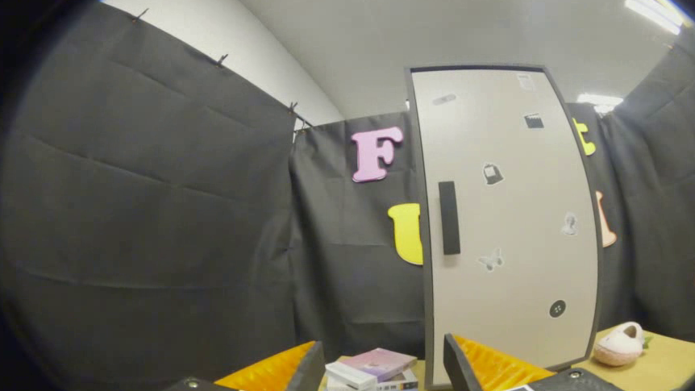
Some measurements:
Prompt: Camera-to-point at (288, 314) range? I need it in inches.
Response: It's roughly 40.6 inches from the lens.

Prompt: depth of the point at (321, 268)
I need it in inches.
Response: 43.2 inches.

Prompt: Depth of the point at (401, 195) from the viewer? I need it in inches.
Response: Approximately 44.3 inches.

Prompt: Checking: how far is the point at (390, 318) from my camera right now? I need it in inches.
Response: Estimated at 35.9 inches.

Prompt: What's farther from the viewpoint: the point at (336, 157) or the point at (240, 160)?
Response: I'd go with the point at (336, 157).

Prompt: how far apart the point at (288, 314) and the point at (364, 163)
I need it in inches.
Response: ~35.4 inches

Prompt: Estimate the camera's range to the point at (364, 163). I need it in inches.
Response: That's 49.7 inches.

